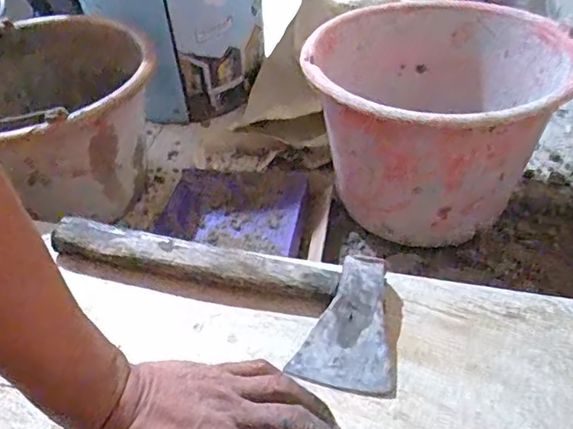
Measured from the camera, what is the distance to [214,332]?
0.46 m

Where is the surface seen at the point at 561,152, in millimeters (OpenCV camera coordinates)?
(372, -85, 778)

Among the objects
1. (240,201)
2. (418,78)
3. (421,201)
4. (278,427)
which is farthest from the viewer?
(418,78)

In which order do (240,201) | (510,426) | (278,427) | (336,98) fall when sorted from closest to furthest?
(278,427) < (510,426) < (336,98) < (240,201)

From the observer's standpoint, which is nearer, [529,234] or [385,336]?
[385,336]

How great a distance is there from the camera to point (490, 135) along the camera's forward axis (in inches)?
19.20

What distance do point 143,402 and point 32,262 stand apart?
125 millimetres

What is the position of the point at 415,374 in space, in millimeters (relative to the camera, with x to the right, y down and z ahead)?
(95, 119, 420)

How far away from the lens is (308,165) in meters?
0.76

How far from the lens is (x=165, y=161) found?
80.2 cm

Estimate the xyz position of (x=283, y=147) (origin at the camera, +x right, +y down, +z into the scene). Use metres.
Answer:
(-0.005, -0.096, 0.799)

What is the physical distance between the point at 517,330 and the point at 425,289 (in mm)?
76

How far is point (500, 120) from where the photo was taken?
1.584 ft

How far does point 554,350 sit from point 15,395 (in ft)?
1.36

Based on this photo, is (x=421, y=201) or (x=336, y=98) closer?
(x=336, y=98)

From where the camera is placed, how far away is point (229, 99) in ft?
2.82

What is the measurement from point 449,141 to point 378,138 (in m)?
0.07

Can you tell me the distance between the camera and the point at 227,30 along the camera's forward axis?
82.0cm

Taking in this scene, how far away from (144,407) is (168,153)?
0.50m

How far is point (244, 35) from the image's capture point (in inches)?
33.35

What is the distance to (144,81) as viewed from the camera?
70.7 cm

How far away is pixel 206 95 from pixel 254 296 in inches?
17.99
